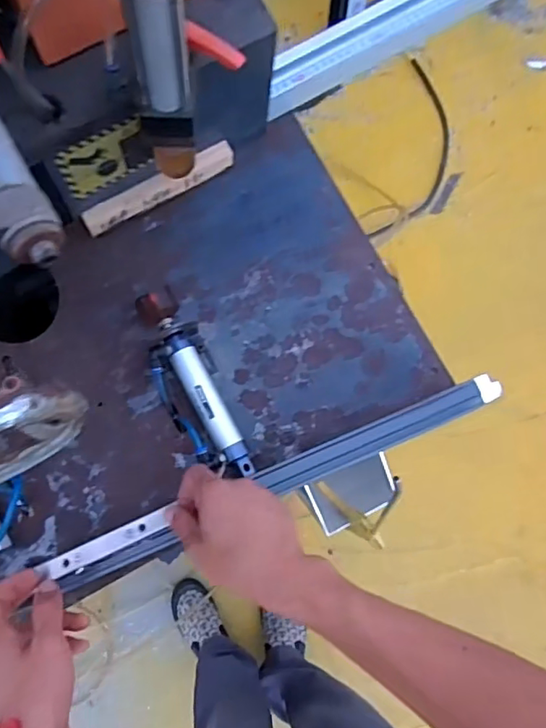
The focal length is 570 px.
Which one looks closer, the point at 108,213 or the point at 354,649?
the point at 354,649

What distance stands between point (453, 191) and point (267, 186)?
3.546 ft

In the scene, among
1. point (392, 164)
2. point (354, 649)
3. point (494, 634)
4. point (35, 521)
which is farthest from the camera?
point (392, 164)

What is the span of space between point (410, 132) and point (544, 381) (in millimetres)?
766

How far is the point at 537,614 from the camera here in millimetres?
1472

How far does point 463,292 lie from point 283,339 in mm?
1081

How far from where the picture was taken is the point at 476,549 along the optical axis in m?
1.49

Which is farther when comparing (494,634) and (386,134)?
(386,134)

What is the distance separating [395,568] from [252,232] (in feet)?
3.49

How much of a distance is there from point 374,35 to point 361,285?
27.8 cm

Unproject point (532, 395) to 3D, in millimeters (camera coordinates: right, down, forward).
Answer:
(678, 93, 1548)

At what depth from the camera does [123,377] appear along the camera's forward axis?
63.1cm

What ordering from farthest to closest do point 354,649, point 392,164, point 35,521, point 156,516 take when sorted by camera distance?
point 392,164 > point 35,521 > point 156,516 > point 354,649

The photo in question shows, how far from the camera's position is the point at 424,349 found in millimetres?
663

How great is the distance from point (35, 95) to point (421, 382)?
472 mm

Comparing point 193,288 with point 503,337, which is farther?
point 503,337

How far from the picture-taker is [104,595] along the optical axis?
128.4cm

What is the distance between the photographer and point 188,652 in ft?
4.07

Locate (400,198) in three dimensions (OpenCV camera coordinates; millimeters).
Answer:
(346, -445, 1687)

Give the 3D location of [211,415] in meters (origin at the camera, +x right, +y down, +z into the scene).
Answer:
(-0.065, 0.056, 0.591)

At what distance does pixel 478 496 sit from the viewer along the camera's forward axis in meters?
1.50

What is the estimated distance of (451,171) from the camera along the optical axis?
1.65 m

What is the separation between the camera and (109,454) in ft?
1.99
